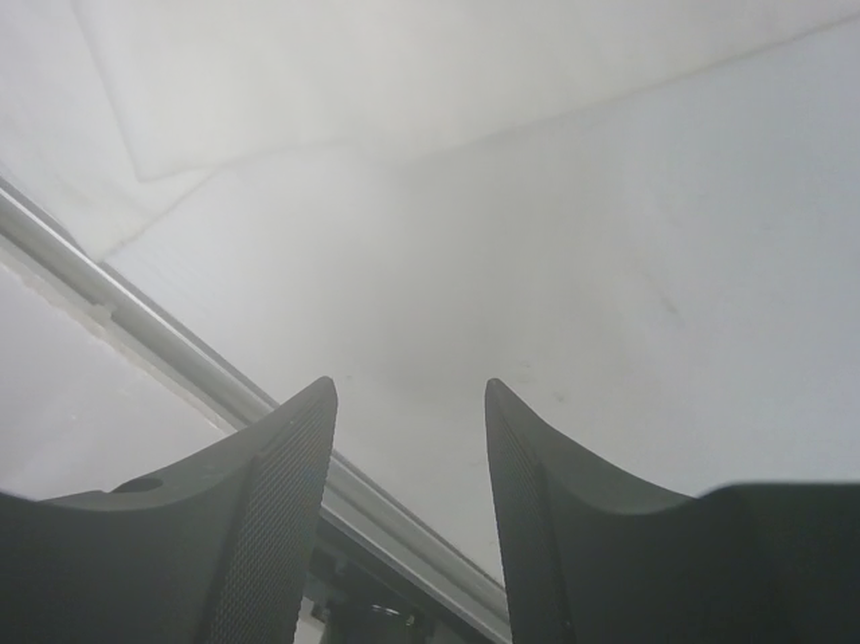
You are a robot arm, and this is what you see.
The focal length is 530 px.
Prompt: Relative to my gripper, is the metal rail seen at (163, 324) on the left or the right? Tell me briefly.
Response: Easy: left.

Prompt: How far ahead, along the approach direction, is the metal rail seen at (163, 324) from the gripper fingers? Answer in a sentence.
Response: The metal rail seen at (163, 324) is 5.3 cm ahead.

